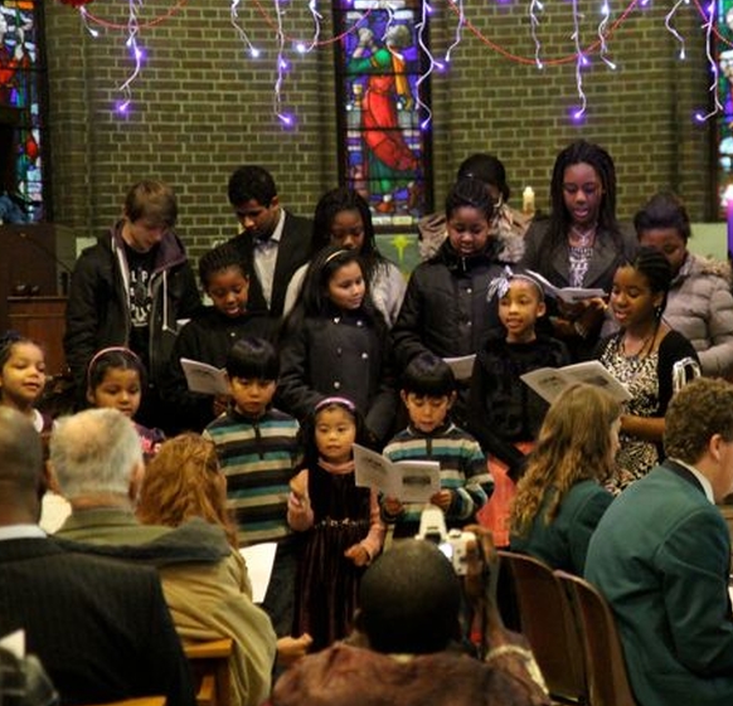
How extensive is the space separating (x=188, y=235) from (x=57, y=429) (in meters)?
9.21

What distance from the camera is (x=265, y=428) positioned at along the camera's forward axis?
20.6 ft

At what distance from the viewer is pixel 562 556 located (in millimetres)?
5089

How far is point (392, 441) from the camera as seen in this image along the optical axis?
637 cm

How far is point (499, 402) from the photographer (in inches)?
259

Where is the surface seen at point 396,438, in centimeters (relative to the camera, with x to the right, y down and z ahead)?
(10, 30, 634)

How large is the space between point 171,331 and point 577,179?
1681mm

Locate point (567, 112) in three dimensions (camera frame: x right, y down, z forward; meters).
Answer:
(1.48, -1.77, 13.49)

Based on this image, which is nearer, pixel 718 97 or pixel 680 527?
pixel 680 527

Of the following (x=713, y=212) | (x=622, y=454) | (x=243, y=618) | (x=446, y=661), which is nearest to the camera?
(x=446, y=661)

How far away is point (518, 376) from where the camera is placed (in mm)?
6588

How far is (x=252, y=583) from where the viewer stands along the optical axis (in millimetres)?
4818

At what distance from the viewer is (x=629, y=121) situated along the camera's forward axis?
13.5 meters

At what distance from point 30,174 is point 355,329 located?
6.90m

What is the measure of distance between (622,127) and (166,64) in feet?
11.0

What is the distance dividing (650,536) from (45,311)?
5863 millimetres

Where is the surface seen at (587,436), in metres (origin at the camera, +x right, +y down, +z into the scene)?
(0.60, 0.23, 4.98)

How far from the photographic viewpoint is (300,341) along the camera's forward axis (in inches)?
268

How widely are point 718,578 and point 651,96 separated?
9.57 m

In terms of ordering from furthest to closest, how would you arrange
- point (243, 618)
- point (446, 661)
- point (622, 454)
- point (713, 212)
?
point (713, 212), point (622, 454), point (243, 618), point (446, 661)

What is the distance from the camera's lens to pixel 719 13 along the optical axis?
1358 centimetres

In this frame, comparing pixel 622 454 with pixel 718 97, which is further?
pixel 718 97
